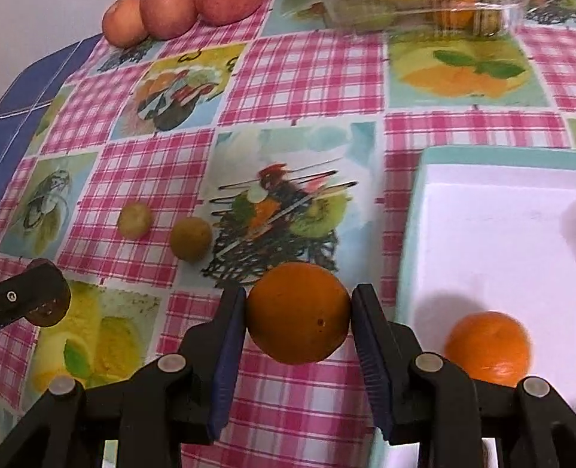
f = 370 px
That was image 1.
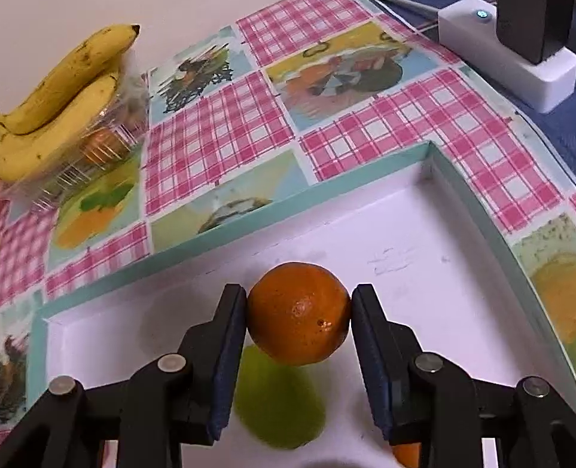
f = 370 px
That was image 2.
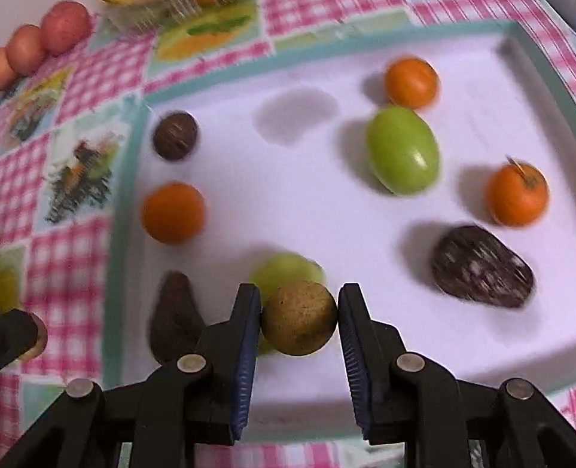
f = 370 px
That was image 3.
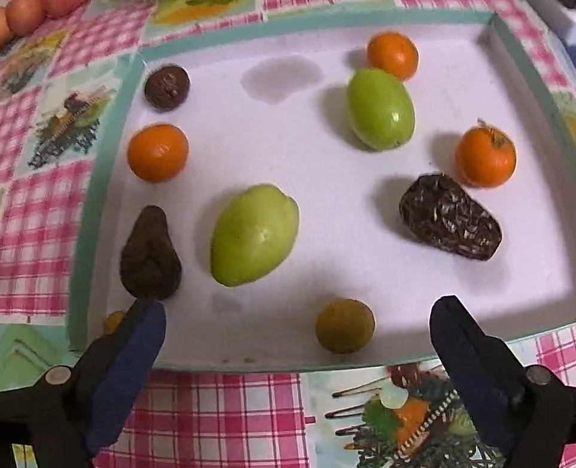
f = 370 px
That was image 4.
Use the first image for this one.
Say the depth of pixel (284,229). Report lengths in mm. approx. 213 millimeters
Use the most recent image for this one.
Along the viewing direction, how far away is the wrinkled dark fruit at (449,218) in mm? approx. 159 millimeters
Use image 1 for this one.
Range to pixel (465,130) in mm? approx. 200 millimeters
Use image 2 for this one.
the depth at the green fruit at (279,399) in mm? approx. 138 millimeters
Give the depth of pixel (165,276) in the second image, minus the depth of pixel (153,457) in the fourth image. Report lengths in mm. 57 millimeters
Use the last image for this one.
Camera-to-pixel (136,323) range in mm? approx. 92 millimeters
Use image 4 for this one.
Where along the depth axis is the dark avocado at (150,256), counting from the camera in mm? approx. 178 millimeters
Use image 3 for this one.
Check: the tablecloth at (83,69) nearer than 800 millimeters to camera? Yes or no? yes
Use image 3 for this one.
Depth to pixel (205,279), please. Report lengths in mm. approx. 213 millimeters
